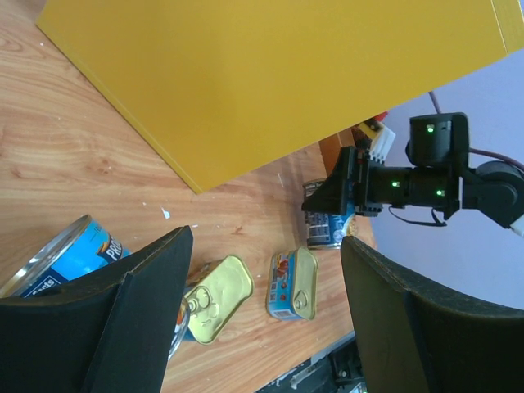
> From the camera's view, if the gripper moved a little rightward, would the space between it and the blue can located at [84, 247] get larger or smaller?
larger
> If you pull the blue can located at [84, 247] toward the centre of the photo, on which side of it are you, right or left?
right
